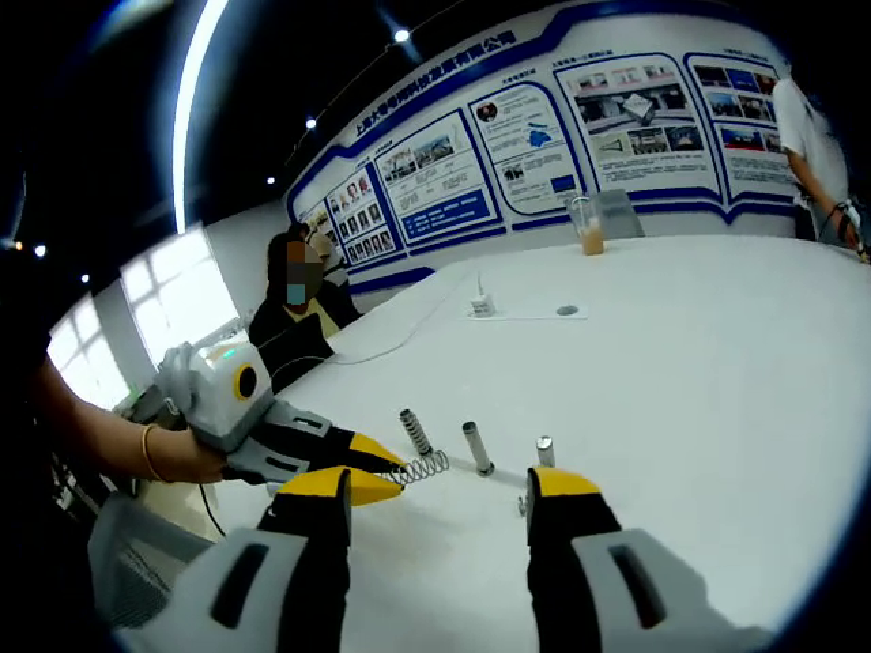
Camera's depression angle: 19°
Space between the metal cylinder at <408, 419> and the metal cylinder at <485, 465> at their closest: 60 mm
